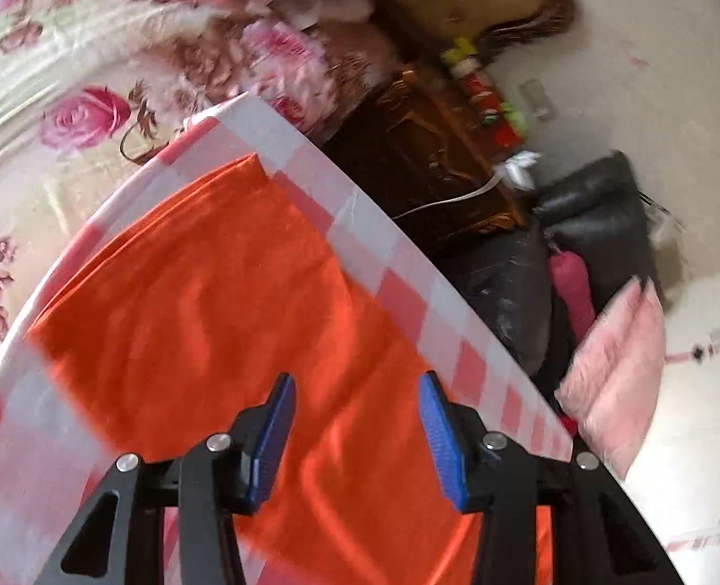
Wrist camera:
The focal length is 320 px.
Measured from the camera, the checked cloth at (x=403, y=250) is 29.5 centimeters away.
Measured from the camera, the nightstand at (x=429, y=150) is 82.1 centimeters away.
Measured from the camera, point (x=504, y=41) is 76.2 centimeters away.
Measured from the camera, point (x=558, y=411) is 83.7 centimeters away.
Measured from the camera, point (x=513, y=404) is 38.1 centimeters away.
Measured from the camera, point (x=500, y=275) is 80.8 centimeters away.
